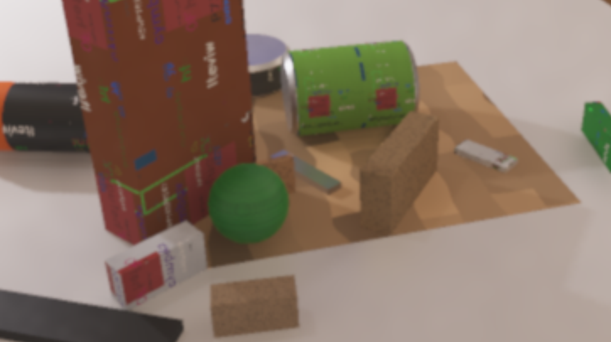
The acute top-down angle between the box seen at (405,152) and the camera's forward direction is 30°.
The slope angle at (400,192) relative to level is 90°.
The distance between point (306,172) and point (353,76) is 0.091 metres.
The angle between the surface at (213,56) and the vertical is 0°.
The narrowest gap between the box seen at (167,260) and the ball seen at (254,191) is 0.016 metres.
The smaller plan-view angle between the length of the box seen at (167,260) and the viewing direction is 51°.
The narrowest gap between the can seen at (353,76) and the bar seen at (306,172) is 0.019 metres.
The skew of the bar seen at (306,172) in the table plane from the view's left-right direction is 48°.
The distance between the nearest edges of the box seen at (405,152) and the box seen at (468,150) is 0.031 metres.
